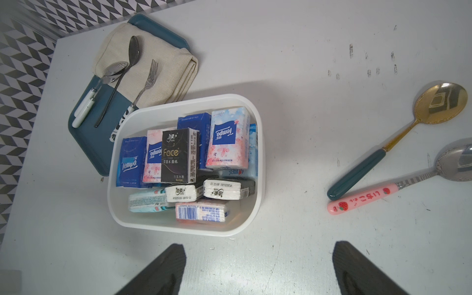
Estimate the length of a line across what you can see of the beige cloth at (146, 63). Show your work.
True span ≈ 13.5 cm
Edges: (129, 100), (159, 38)
Span in the image = √((159 − 129)² + (100 − 38)²) = 69 px
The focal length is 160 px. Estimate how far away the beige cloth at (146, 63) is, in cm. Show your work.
Depth = focal length × true span ÷ span in the image = 160 × 13.5 ÷ 69 = 31.3 cm
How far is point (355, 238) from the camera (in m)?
0.21
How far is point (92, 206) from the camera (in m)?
0.34
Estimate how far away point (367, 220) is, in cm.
20.6
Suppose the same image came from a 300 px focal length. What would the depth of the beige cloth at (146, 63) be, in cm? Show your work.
Depth = focal length × true span ÷ span in the image = 300 × 13.5 ÷ 69 = 58.7 cm
